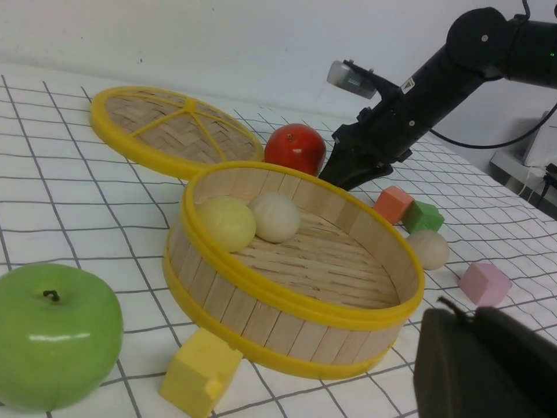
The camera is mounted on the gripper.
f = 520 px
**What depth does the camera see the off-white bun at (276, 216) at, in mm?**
473 mm

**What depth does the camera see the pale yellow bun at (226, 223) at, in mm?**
423 mm

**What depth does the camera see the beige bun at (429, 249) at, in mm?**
600 mm

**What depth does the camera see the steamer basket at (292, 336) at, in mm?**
369 mm

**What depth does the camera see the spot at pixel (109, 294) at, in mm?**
294 mm

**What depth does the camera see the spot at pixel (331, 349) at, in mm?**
378 mm

